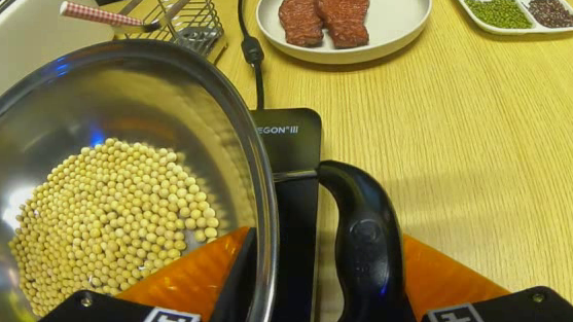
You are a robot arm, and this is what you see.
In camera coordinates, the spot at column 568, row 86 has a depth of 23.1 cm.
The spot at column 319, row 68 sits 31.9 cm from the camera.
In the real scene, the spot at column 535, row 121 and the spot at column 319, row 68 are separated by 22.0 cm, point to point.
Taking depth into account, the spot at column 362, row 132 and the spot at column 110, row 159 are 20.2 cm apart.
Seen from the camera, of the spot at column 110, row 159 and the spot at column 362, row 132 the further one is the spot at column 362, row 132.
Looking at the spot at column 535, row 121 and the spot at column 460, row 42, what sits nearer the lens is the spot at column 535, row 121.
